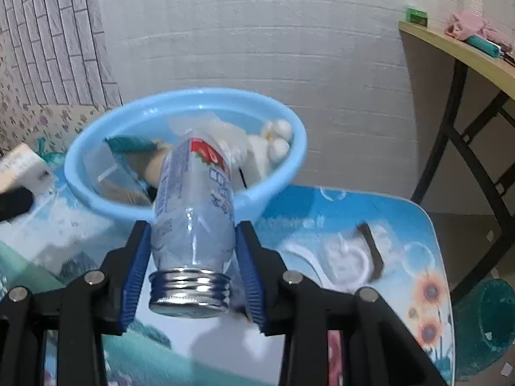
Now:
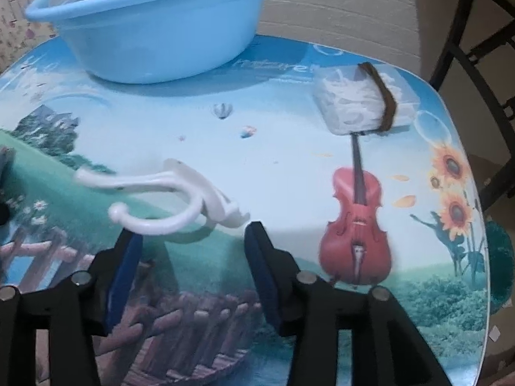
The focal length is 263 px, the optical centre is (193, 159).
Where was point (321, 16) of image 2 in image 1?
[324, 117]
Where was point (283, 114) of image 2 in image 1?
hidden
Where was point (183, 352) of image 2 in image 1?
out of view
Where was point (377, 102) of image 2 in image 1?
[367, 264]
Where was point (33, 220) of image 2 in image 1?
hidden
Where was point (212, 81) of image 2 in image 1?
hidden
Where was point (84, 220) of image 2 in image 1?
[144, 369]
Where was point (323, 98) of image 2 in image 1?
[326, 263]
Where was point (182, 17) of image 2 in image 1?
hidden
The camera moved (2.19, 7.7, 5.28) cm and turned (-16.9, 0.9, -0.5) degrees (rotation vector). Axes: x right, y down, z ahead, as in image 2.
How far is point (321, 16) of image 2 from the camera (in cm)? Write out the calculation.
Same point in image 1: (324, 117)
Lens distortion: too large to triangulate
Estimated depth ≈ 58.8 cm
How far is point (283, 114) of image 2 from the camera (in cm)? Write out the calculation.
Same point in image 1: hidden, so can't triangulate
Estimated depth ≈ 18.4 cm
